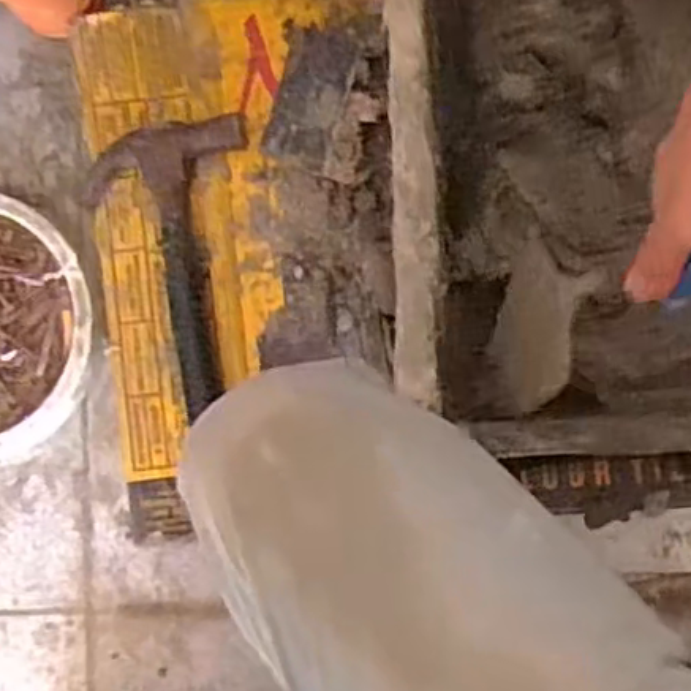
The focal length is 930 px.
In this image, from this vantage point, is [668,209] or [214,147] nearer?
[668,209]

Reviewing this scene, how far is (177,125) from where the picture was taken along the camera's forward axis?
0.707 metres

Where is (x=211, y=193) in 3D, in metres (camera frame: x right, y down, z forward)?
(-0.097, -0.112, 0.718)

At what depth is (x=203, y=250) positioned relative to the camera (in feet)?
2.342

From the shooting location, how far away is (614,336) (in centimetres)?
59.3

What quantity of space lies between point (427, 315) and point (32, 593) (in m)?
0.399

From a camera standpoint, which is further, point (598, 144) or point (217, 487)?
point (598, 144)

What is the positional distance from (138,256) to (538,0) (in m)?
0.348

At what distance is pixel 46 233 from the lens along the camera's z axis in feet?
2.409

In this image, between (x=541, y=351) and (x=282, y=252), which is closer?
(x=541, y=351)

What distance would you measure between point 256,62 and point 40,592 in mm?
434

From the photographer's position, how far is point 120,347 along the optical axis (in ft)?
2.378

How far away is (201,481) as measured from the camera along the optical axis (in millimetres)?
508

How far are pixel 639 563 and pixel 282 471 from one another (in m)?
0.308

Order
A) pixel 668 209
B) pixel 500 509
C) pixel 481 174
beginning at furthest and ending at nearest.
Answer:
pixel 481 174, pixel 500 509, pixel 668 209

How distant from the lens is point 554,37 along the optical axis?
2.068 feet

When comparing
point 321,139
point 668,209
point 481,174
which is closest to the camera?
point 668,209

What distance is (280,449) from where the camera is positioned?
1.584ft

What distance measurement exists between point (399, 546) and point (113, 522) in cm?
35.4

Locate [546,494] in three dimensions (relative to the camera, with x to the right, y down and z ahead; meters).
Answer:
(0.144, 0.106, 0.643)

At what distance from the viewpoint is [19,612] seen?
728mm

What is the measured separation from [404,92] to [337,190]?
15.8 cm

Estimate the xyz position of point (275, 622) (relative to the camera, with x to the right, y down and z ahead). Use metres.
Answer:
(-0.034, 0.140, 0.464)
